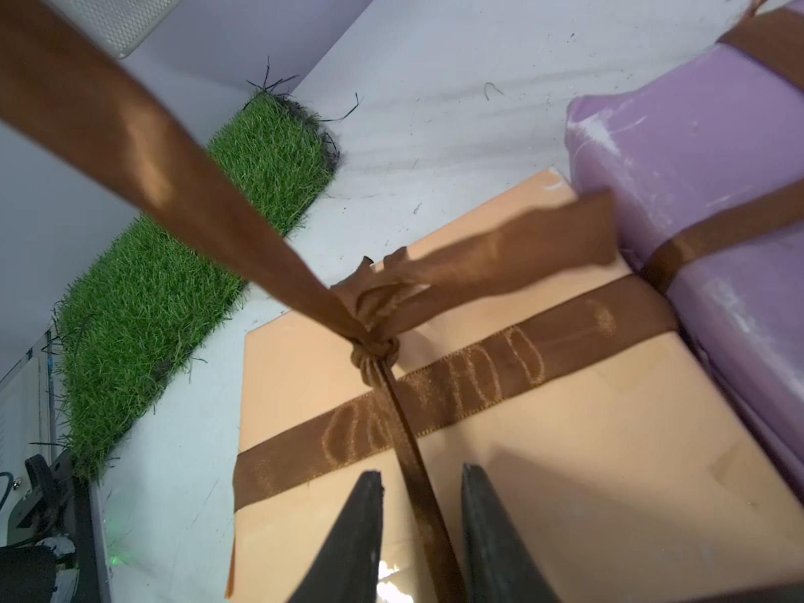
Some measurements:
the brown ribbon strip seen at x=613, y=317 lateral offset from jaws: right: 5.9 cm
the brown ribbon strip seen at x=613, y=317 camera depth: 10.4 cm
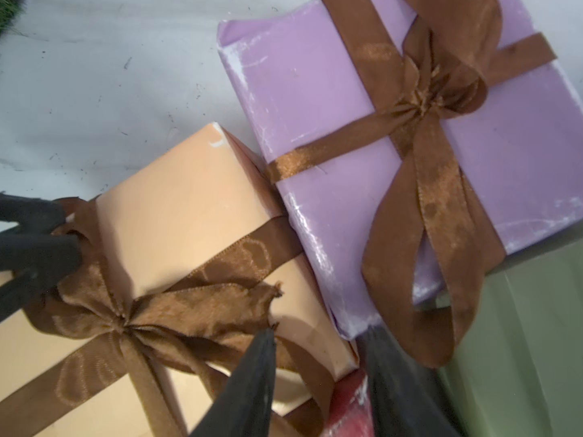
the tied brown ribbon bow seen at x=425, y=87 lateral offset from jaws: right: 4.3 cm
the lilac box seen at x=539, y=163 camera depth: 11.2 cm
